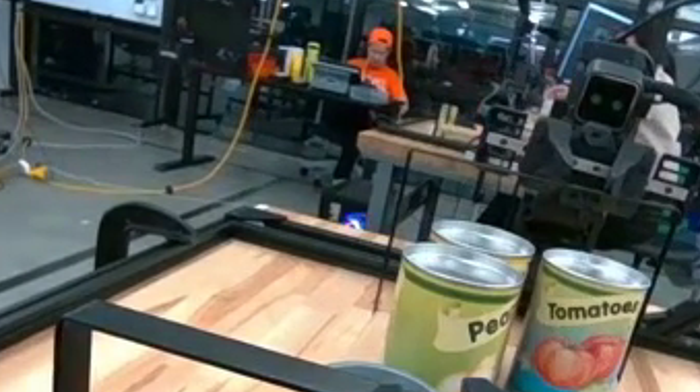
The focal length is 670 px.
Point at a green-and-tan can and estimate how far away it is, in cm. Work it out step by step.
Location: (459, 287)
Opposite edges: (395, 307), (506, 338)
Apparent span = sqrt((506 - 395)**2 + (338 - 307)**2) = 115 px
True span ~ 6.2 cm
Depth = focal length * true span / apparent span = 670 * 6.2 / 115 = 36.1 cm
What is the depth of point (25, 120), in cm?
445.7
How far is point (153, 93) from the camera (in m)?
5.051
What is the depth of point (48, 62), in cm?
491.9
